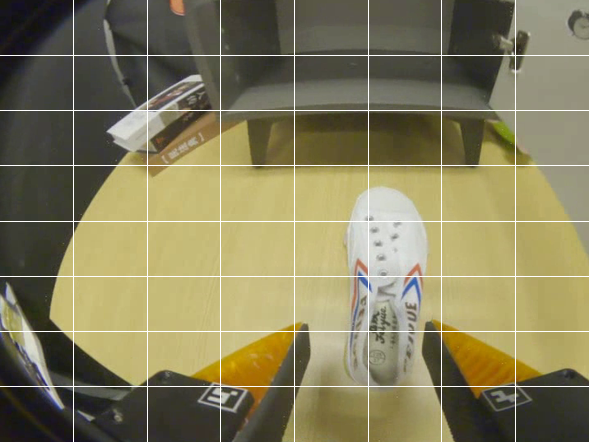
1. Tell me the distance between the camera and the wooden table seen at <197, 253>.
Approximately 35 centimetres.
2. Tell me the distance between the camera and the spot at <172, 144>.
Approximately 52 centimetres.
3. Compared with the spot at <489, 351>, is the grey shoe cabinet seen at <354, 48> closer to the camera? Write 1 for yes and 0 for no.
0
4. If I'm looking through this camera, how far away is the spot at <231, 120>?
Approximately 35 centimetres.
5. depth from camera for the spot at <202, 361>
Approximately 25 centimetres.
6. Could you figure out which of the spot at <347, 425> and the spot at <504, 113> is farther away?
The spot at <504, 113>.
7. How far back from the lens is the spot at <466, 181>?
Approximately 33 centimetres.
